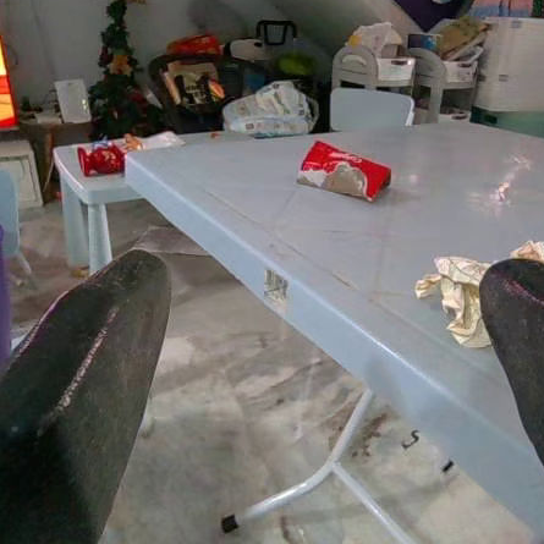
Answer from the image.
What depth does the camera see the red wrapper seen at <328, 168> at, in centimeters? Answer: 57.7 cm
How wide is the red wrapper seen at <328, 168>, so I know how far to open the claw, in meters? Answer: 0.047 m
